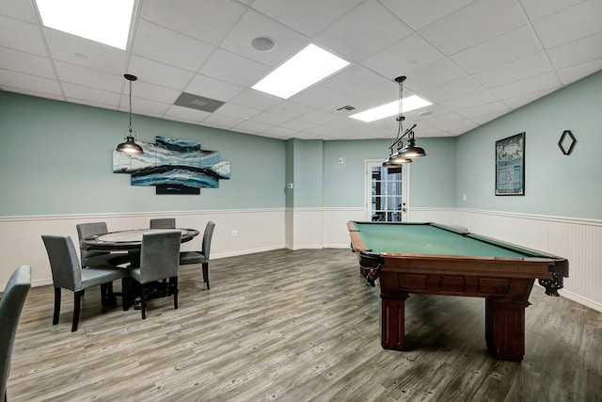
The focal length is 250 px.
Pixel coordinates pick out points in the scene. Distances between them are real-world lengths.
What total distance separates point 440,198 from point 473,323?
420cm

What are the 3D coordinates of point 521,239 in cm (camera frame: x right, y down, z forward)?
(361, 63, 405)

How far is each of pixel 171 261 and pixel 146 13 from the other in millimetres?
2355

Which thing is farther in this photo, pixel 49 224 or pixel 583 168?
pixel 49 224

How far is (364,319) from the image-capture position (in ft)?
8.64

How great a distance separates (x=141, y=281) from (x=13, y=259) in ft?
8.68

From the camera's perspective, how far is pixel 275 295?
10.8ft

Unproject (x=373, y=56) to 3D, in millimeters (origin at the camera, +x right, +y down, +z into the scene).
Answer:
(768, -1515, 2605)

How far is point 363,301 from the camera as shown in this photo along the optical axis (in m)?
3.07

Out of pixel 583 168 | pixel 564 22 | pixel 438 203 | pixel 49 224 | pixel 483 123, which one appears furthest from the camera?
pixel 438 203

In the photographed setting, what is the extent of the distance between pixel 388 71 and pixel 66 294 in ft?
16.4

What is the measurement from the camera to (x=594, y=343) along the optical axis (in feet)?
7.20

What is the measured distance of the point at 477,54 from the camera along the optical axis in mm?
2539

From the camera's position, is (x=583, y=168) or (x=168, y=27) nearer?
(x=168, y=27)

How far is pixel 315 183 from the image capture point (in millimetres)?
6324

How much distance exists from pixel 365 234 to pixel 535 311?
2.08 m

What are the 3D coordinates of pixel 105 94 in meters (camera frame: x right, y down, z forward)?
(-2.80, -1.52, 3.54)

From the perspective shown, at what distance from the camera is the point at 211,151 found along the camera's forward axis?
17.2ft

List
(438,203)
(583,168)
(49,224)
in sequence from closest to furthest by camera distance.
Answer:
(583,168)
(49,224)
(438,203)

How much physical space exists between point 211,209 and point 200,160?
3.41ft

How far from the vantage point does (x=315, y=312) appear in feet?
9.22

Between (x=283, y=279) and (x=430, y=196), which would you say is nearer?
(x=283, y=279)

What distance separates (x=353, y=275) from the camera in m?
4.08
